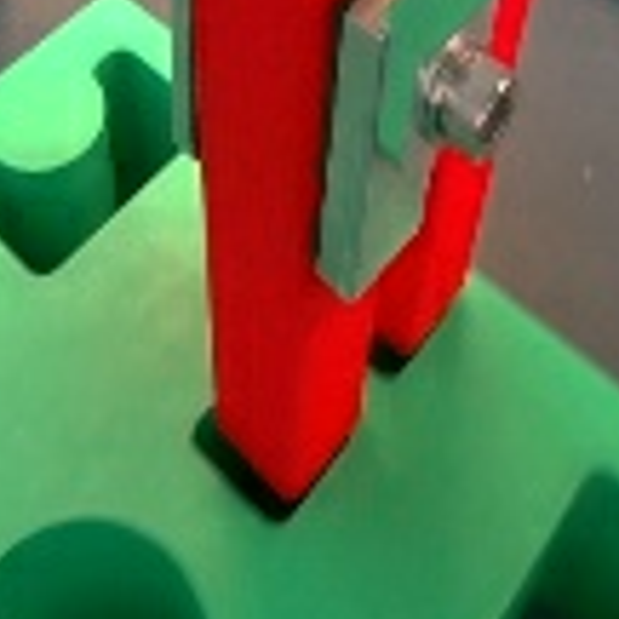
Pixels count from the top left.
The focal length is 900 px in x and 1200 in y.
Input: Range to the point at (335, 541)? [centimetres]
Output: Somewhere near 18.6cm.
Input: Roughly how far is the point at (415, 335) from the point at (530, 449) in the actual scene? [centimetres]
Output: Looks like 3.1cm.
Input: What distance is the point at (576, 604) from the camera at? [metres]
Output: The camera is 0.230m from the point at (576, 604).
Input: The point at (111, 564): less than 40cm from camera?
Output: yes
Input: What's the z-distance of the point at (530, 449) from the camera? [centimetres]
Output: About 20.2cm from the camera.
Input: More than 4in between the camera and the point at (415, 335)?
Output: yes
